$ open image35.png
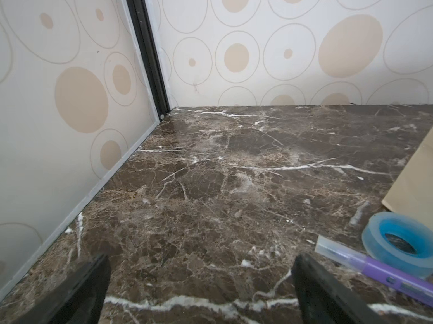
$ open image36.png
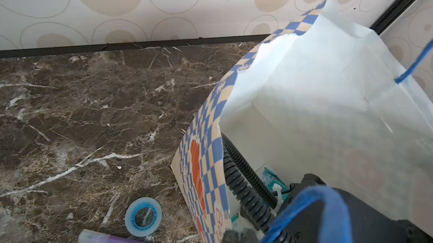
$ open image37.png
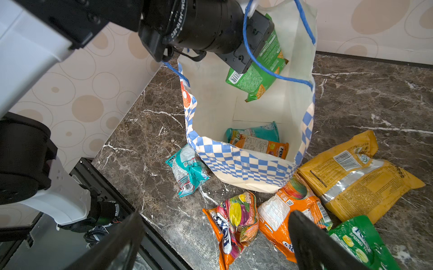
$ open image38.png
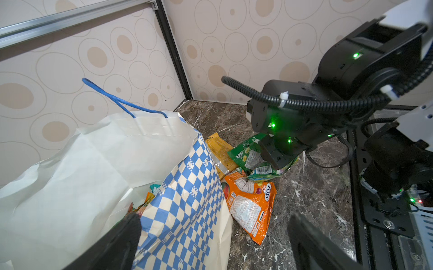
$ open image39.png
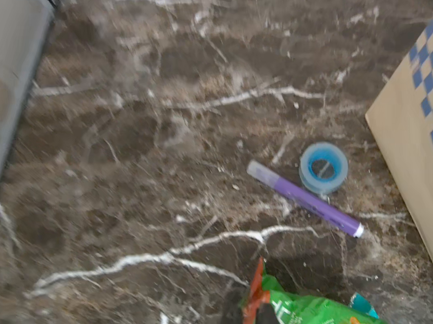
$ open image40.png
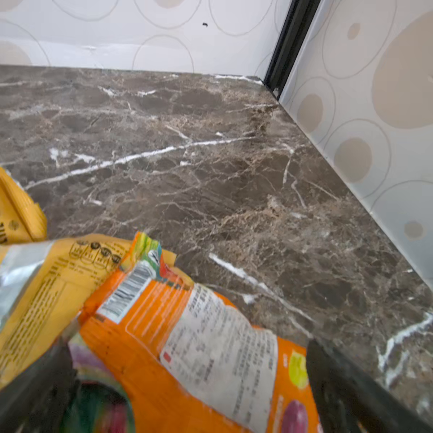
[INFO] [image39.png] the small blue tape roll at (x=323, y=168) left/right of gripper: right
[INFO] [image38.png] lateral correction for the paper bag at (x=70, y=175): left
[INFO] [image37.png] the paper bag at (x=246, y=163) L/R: right
